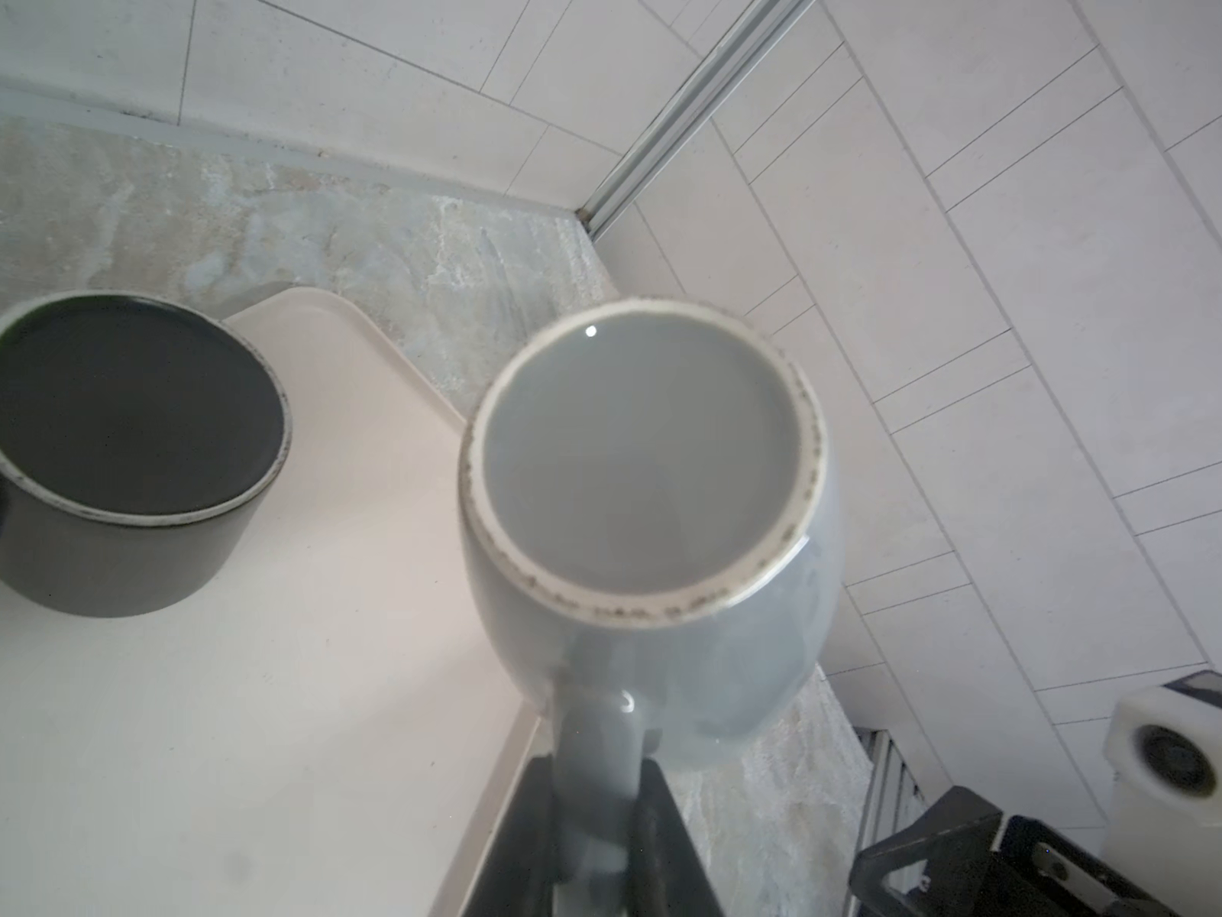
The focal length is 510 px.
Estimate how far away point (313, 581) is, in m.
0.265
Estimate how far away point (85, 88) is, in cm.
30.0
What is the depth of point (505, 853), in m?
0.069
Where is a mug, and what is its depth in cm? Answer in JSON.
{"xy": [115, 431], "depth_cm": 15.3}
